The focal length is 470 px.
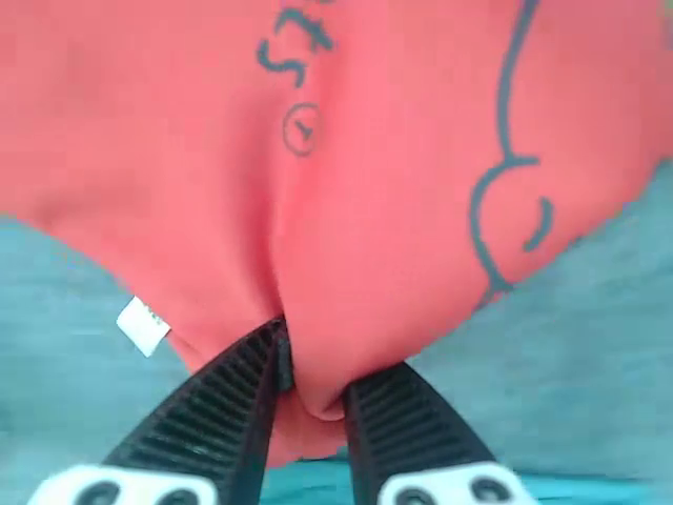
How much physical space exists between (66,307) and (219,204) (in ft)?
0.295

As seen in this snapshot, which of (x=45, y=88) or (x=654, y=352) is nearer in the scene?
(x=45, y=88)

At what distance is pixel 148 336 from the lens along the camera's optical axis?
188 mm

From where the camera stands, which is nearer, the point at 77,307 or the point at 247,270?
the point at 247,270

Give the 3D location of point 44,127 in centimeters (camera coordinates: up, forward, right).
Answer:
(3.8, 14.6, -9.3)

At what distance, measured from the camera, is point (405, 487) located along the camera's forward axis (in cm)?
7.4

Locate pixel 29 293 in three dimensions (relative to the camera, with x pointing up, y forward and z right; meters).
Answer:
(-0.016, 0.186, -0.124)

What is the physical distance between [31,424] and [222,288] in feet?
0.477

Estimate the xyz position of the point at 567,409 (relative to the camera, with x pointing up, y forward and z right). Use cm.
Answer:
(-6.0, 18.2, 8.5)

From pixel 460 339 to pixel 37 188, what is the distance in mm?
150

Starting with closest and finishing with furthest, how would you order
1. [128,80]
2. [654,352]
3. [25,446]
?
[128,80]
[654,352]
[25,446]

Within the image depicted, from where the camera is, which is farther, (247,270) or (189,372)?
(189,372)

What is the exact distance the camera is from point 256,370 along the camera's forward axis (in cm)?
10.9

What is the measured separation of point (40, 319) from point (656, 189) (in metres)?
0.224

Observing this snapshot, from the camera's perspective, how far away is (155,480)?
72mm

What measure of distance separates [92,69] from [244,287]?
7.8cm

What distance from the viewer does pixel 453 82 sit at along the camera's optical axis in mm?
118

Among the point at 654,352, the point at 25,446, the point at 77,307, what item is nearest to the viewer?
the point at 654,352

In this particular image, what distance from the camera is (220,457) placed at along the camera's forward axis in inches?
3.27

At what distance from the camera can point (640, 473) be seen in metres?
0.194

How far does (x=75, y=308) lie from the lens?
0.187 meters

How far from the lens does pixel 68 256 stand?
0.175m

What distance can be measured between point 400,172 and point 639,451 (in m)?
0.158
